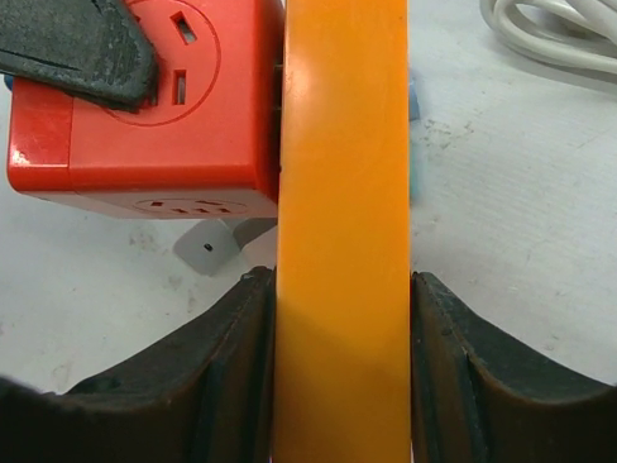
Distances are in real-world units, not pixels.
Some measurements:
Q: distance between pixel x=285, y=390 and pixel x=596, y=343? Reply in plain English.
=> Looks like 16.6 cm.
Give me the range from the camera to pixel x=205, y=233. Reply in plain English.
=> 26.8 cm, roughly.
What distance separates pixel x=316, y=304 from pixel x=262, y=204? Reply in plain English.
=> Roughly 3.0 cm.
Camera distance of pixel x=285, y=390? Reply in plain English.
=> Maybe 12.4 cm.
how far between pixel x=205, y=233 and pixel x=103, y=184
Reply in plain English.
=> It comes to 14.1 cm.
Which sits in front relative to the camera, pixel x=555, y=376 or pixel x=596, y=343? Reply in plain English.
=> That would be pixel x=555, y=376.
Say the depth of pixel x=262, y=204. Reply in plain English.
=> The camera is 13.9 cm from pixel x=262, y=204.
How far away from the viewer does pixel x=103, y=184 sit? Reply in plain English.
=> Its depth is about 12.8 cm.
